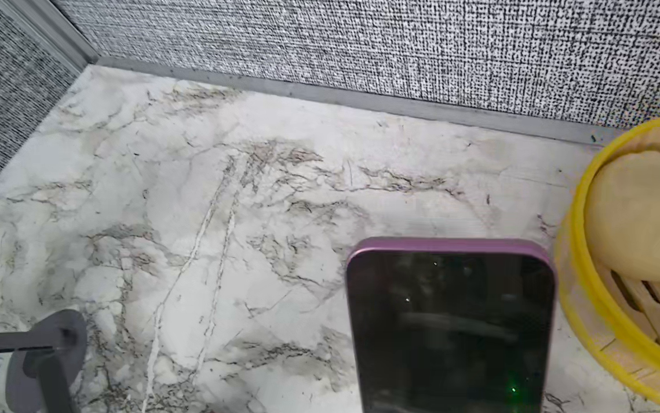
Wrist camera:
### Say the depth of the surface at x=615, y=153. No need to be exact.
9 inches.

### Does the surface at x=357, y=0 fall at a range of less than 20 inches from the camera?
Yes.

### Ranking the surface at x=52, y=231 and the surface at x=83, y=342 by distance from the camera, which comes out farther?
The surface at x=52, y=231.

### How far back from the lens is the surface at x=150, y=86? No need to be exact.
22 inches.

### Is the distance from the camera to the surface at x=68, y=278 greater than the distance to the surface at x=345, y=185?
Yes.

